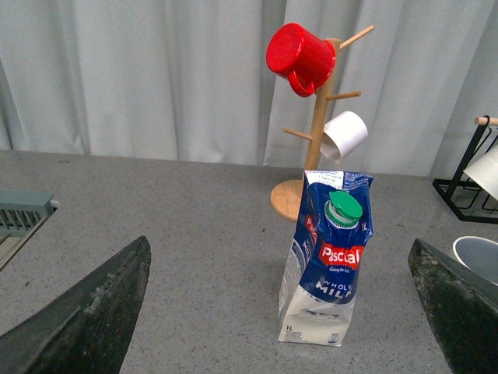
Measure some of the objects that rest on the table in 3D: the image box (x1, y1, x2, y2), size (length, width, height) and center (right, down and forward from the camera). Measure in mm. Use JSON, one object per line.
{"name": "blue and white milk carton", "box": [279, 171, 373, 347], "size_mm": [80, 71, 199], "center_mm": [76, 92, 321]}

